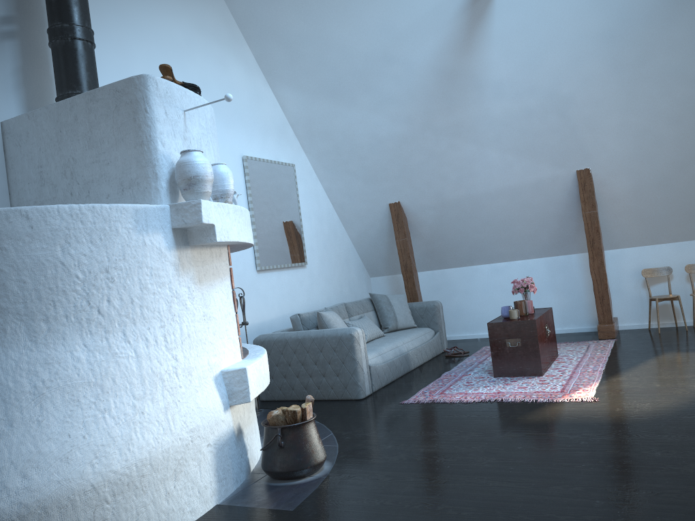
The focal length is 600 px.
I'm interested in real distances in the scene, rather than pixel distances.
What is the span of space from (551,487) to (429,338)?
4039mm

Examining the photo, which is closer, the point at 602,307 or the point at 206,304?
the point at 206,304

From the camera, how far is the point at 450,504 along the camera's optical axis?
2.78m

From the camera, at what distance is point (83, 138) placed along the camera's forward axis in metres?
3.42

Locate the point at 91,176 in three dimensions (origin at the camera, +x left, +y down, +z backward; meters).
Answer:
(1.44, -0.48, -3.40)

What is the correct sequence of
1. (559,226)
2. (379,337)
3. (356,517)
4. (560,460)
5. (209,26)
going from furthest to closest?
(559,226) > (379,337) > (209,26) > (560,460) > (356,517)

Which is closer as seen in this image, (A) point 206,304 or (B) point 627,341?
(A) point 206,304

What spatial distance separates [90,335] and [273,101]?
4630 mm

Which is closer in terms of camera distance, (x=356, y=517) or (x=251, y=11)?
(x=356, y=517)

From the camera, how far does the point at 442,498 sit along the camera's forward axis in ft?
9.39

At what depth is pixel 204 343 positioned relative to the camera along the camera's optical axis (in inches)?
131

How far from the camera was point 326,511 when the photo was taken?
9.44 feet

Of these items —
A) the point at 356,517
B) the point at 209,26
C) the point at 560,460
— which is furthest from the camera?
the point at 209,26

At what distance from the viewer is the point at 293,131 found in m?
7.18

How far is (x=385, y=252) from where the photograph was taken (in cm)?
816

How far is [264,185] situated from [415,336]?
2312 millimetres

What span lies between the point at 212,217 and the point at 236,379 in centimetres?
92

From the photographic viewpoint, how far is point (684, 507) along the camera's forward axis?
96.9 inches

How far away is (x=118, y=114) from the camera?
3.29m

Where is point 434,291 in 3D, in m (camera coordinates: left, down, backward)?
(-1.17, 0.41, -8.16)

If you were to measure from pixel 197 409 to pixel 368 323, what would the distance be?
135 inches

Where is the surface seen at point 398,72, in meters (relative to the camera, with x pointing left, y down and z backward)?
(-0.53, -1.96, -6.30)

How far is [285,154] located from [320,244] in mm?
1189
